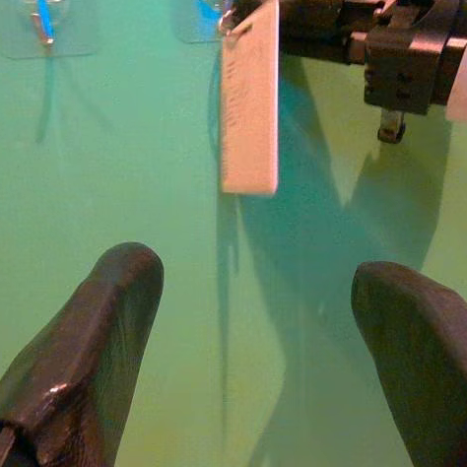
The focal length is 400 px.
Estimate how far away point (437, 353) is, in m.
0.068
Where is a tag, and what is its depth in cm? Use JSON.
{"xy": [249, 52], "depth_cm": 17.4}
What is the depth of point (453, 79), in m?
0.139
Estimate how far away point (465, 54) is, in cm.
13.3
